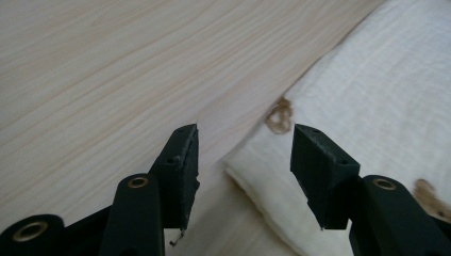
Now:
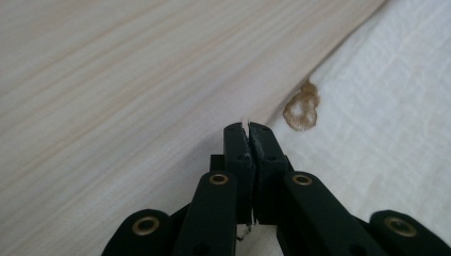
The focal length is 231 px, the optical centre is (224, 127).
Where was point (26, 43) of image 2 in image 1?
[52, 68]
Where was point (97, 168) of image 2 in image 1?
[111, 167]
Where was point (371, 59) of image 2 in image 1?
[334, 80]
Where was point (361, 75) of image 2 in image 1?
[325, 93]
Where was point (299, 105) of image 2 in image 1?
[277, 114]
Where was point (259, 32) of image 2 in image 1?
[243, 59]
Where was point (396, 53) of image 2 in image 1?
[353, 76]
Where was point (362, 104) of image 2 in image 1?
[326, 115]
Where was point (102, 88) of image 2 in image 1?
[115, 103]
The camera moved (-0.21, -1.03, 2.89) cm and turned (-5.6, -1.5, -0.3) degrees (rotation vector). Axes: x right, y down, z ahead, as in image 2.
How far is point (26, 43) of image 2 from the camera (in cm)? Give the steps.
Match in image 1: (52, 68)
Lens distortion: small
Without the rotation = (52, 68) rotated by (5.6, 1.5, 0.3) degrees = (57, 44)
Parallax in x = 57 - 26 = 31 px
Pixels from centre = 57 - 224 = -167 px
Depth = (focal length * move right - pixels from centre * move ahead) / parallax = (231 * (-0.21) - (-167) * 2.89) / 31 = (-48.51 - (-482.63)) / 31 = 434.12 / 31 = 14.0 cm
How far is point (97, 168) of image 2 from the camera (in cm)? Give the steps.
Match in image 1: (111, 167)
Lens distortion: small
Without the rotation = (111, 167) rotated by (5.6, 1.5, 0.3) degrees = (120, 143)
Parallax in y = 143 - 168 = -25 px
Pixels from centre = 143 - 127 = 16 px
Depth = (focal length * move down - pixels from centre * move ahead) / parallax = (231 * (-1.03) - 16 * 2.89) / (-25) = (-237.93 - 46.24) / (-25) = -284.17 / (-25) = 11.4 cm
